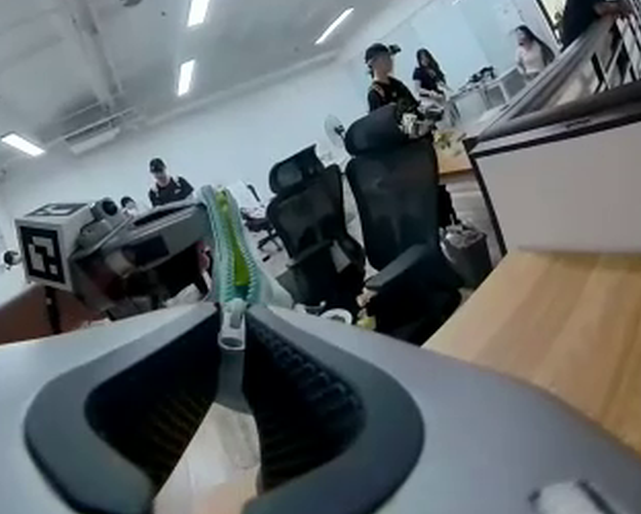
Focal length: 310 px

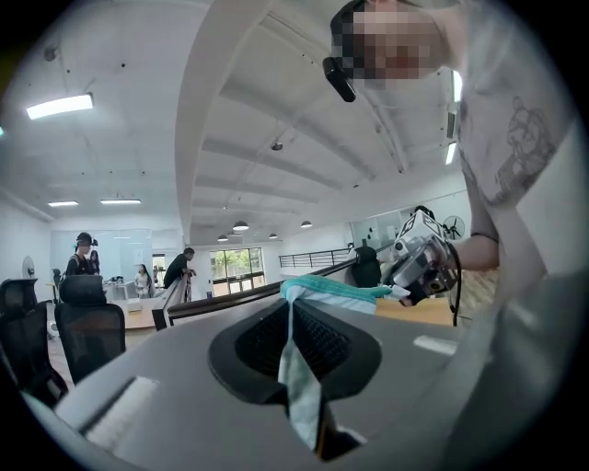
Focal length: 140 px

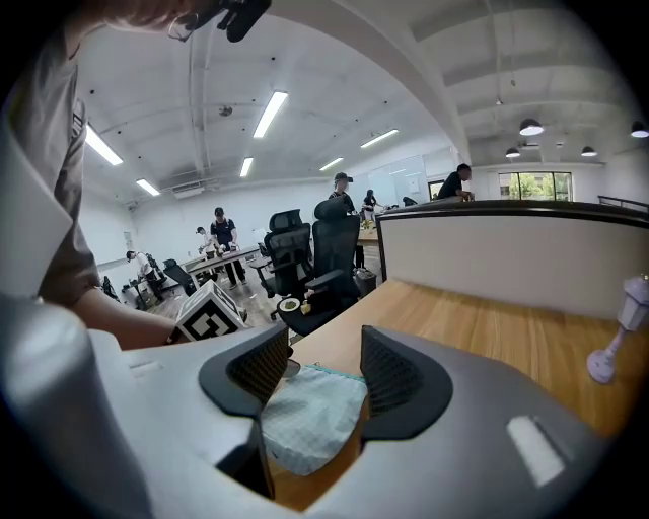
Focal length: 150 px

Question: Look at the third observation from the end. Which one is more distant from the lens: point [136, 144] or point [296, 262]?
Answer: Point [136, 144]

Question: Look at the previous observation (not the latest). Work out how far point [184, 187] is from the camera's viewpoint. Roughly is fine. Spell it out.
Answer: One hundred sixty-four centimetres

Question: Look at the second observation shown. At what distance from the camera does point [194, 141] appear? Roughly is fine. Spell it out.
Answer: Ninety-two centimetres

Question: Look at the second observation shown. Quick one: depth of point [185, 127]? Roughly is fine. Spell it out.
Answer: Seventy-four centimetres

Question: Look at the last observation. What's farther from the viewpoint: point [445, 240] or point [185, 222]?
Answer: Point [185, 222]

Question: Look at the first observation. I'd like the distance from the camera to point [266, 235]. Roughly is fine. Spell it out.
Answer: Four hundred fifty-nine centimetres

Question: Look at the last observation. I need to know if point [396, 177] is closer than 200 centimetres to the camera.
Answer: Nope

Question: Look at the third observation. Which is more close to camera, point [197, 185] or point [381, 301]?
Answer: Point [381, 301]

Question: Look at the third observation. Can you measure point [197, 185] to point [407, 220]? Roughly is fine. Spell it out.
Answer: Five hundred ninety-one centimetres

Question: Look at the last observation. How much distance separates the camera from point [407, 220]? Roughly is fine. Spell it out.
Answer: Forty-six centimetres

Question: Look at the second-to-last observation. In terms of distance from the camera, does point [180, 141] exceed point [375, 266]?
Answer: Nope

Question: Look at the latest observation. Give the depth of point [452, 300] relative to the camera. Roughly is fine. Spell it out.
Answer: Thirty-six centimetres

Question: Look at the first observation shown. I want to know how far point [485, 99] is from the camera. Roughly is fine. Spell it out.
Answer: Four hundred eleven centimetres

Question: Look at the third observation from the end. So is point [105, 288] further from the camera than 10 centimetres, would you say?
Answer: Yep

